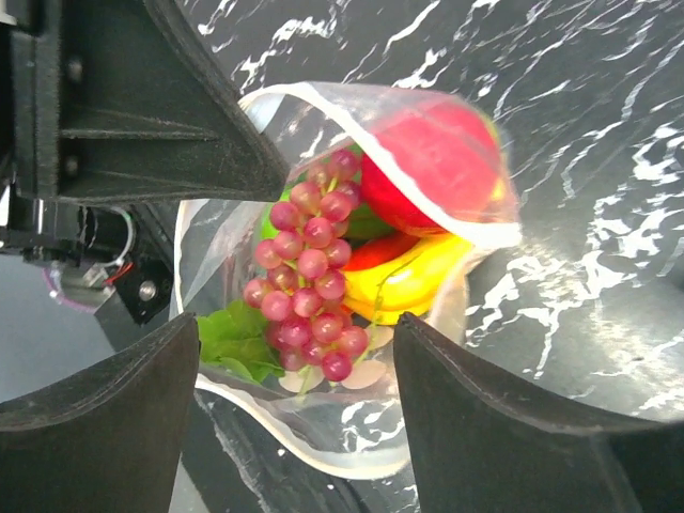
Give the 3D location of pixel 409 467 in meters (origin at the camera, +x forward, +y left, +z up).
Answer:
(0.377, -0.054, -0.170)

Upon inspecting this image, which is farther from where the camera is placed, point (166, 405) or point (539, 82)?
point (539, 82)

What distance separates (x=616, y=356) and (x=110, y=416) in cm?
35.8

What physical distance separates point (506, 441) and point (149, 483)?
0.075 m

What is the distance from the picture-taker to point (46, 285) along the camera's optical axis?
525 millimetres

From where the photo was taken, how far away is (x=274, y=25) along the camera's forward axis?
0.471 metres

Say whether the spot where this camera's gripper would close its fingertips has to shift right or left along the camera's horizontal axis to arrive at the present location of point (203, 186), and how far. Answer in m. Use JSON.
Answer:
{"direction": "left", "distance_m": 0.033}

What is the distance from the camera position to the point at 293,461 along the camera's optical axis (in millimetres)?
407

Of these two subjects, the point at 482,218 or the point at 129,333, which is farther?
the point at 129,333

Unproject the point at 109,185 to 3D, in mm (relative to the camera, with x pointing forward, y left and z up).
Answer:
(142, 74, 23)

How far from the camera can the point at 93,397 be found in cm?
7.6

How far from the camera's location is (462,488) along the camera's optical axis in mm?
88

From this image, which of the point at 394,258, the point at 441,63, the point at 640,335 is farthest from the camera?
the point at 441,63

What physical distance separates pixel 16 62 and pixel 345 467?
19.1 centimetres

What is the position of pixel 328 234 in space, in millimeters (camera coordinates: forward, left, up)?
(266, 8, 12)

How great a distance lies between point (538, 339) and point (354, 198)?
191mm

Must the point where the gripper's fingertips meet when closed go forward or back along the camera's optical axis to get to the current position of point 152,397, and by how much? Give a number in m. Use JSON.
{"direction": "back", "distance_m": 0.050}

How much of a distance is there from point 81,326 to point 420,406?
498 mm

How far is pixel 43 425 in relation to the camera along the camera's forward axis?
57 mm

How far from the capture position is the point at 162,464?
107mm

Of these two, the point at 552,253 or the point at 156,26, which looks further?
the point at 552,253

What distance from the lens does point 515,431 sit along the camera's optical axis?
0.067 meters

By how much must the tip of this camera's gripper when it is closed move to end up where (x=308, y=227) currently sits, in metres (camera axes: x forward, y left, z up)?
(0.118, 0.005, 0.037)

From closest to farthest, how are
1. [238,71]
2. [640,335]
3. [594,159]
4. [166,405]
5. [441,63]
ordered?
1. [166,405]
2. [640,335]
3. [594,159]
4. [441,63]
5. [238,71]

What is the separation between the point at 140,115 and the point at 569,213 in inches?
12.87

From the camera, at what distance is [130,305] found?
47.8cm

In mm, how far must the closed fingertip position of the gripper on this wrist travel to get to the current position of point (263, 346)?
133
